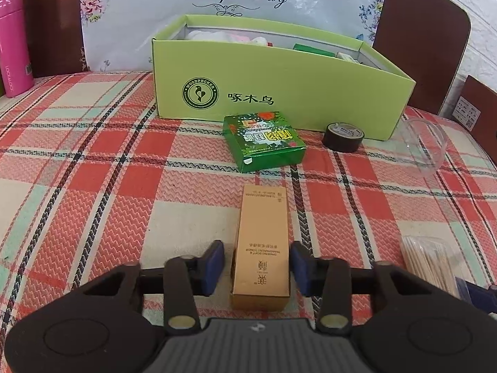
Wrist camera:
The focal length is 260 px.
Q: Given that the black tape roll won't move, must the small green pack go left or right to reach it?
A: Right
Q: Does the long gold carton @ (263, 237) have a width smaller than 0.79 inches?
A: No
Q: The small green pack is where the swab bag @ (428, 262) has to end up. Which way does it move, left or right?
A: Left
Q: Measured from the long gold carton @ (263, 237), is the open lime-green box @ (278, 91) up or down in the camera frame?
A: Up
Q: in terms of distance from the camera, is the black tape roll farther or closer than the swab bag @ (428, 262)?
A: Farther
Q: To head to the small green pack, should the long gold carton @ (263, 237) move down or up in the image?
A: Up
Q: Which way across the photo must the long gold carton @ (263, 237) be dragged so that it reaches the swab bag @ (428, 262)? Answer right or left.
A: Right
